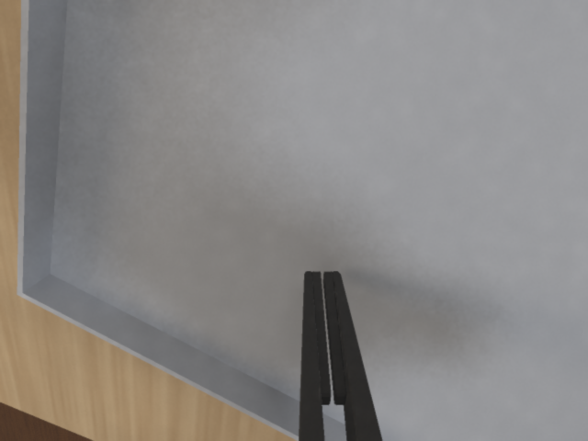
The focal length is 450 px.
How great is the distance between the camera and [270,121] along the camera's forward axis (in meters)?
0.112

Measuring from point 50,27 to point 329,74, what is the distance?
72 millimetres

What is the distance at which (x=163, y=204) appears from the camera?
13.3 cm

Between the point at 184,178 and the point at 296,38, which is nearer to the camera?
the point at 296,38

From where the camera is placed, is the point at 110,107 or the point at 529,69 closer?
the point at 529,69

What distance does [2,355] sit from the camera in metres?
0.199

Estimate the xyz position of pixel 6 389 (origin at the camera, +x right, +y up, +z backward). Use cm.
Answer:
(-13.5, -7.9, -21.1)

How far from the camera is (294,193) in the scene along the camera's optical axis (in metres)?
0.119

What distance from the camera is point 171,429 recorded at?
0.186m

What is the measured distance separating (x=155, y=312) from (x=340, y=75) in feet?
0.332

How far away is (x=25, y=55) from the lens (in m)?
0.110

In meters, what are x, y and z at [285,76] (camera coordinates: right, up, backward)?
(-0.002, 0.034, -0.106)

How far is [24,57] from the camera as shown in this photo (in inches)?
4.36

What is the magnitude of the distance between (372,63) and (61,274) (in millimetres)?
129

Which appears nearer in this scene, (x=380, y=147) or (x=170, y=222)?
(x=380, y=147)

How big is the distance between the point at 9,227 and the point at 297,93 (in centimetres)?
12.2

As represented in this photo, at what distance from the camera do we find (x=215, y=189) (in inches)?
4.94
